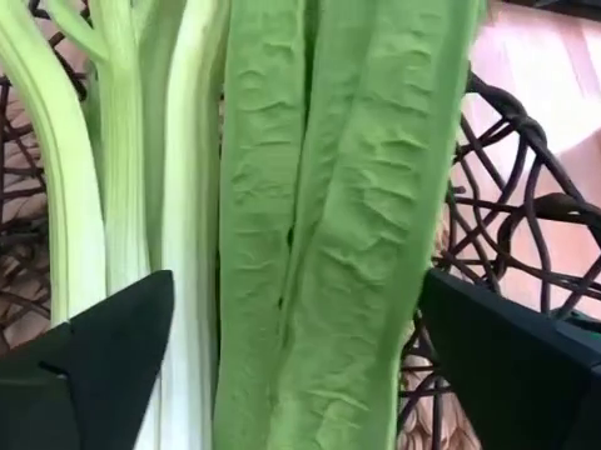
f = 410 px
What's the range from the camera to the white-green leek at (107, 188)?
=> It's roughly 119 millimeters from the lens.
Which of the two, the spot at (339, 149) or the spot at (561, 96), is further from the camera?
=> That's the spot at (561, 96).
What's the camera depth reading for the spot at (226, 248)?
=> The camera is 119 millimeters from the spot at (226, 248).
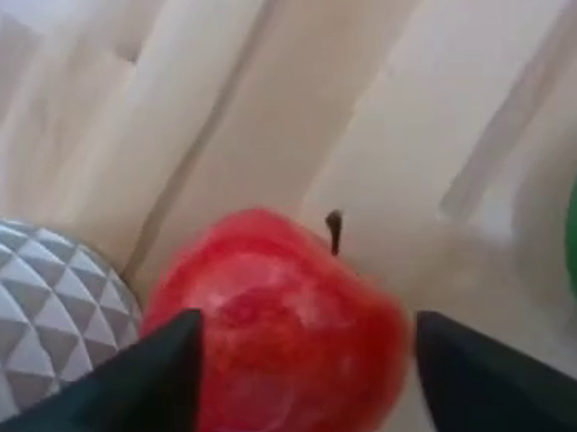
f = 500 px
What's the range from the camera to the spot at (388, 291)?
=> It's roughly 201 millimeters from the lens.
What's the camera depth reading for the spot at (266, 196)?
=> The camera is 210 millimeters from the spot at (266, 196).
